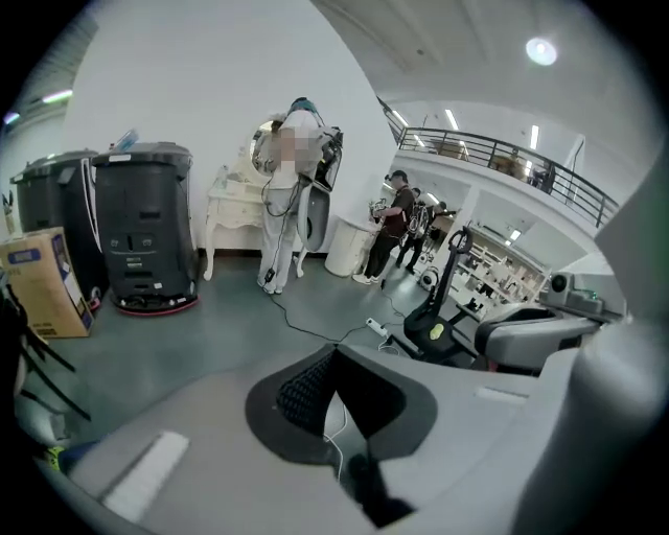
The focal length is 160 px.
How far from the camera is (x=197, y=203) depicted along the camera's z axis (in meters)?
1.173

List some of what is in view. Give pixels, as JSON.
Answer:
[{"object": "railed mezzanine", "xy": [491, 158]}]

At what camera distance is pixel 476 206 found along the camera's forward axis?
2789 millimetres

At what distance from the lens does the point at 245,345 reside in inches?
36.05

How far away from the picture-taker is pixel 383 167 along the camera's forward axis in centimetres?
220.1

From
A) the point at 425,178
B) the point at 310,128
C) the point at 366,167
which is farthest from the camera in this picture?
the point at 425,178

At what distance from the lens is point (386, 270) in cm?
311.0

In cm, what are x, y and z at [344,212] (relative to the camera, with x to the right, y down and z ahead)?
(13.9, -78.9, 220.6)

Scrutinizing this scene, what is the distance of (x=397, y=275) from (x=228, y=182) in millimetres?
3121

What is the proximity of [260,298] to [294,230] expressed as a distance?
27.02 inches

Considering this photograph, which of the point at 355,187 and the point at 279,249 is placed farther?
the point at 355,187

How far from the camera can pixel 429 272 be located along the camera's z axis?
292.3 cm

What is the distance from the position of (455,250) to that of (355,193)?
1.723 metres

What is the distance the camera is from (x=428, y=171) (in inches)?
135.45

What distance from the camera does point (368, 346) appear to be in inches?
50.52

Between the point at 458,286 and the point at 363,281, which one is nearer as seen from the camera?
the point at 363,281

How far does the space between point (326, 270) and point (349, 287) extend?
437 mm

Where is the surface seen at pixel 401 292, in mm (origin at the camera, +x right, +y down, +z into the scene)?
(1112, 416, 2481)
